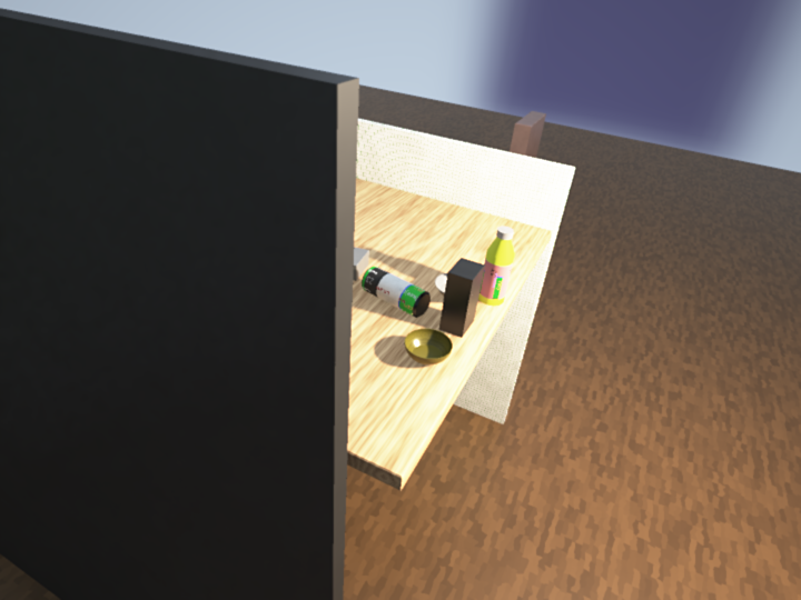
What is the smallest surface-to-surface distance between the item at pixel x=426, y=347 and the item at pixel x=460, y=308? 41 mm
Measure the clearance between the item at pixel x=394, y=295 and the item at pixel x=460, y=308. 38 mm
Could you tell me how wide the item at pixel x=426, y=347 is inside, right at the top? 78 mm
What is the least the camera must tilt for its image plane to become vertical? 34°
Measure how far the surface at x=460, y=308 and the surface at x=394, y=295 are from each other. 131 mm
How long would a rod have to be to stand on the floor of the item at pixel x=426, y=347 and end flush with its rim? 25 mm
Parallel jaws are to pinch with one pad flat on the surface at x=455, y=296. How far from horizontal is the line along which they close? 0°
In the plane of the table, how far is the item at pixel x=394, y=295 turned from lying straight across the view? 39°
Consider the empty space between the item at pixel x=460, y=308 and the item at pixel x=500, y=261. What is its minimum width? 66 mm
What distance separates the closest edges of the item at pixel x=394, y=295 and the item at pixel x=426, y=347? 58 mm
